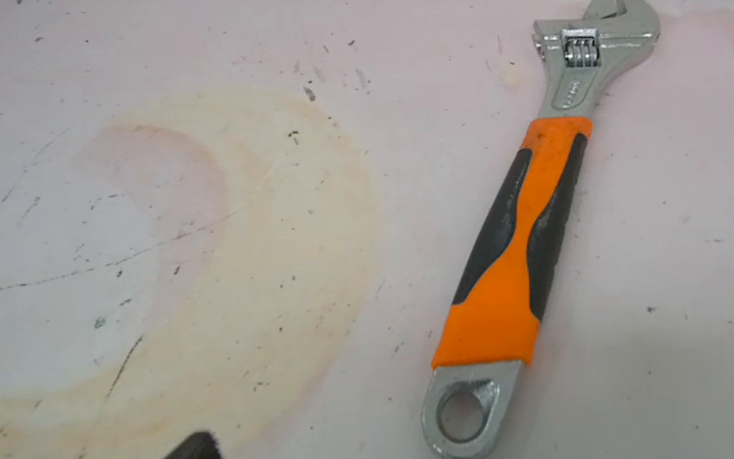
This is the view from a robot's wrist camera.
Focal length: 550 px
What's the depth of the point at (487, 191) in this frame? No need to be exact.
Roughly 0.21 m from the viewpoint.
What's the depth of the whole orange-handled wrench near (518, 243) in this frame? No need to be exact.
Roughly 0.17 m from the viewpoint.
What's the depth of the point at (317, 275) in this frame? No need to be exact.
Roughly 0.20 m from the viewpoint.
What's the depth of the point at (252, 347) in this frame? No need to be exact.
Roughly 0.19 m from the viewpoint.
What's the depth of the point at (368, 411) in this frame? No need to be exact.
Roughly 0.18 m from the viewpoint.
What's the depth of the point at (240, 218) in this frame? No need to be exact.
Roughly 0.22 m from the viewpoint.
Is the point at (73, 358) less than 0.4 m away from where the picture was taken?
yep
